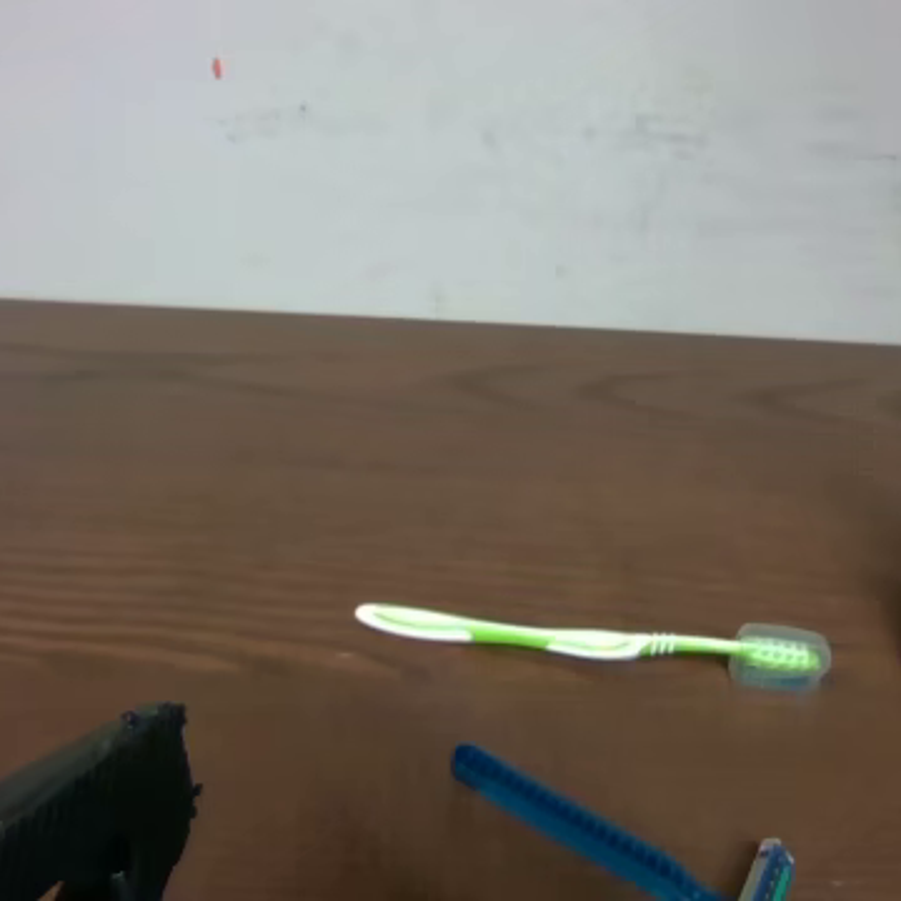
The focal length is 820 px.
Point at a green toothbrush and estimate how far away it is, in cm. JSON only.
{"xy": [782, 659], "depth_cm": 31.4}
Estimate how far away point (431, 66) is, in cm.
52.1
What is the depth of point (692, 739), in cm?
30.1
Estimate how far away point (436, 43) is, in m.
0.514
